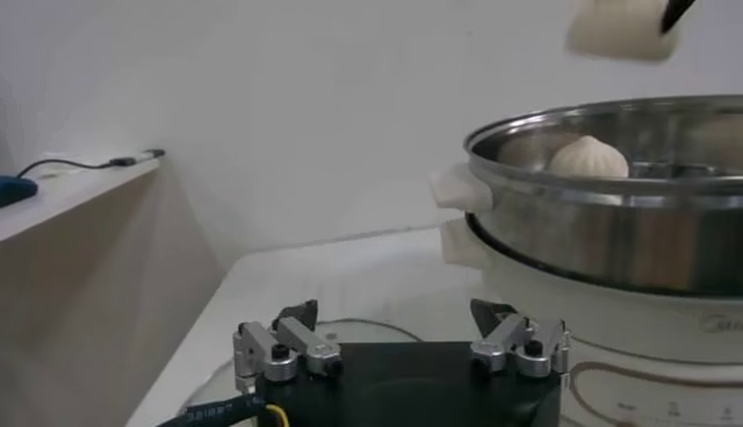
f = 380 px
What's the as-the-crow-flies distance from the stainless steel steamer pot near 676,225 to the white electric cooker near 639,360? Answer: About 10.2 cm.
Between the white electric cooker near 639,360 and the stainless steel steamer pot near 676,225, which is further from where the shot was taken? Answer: The white electric cooker.
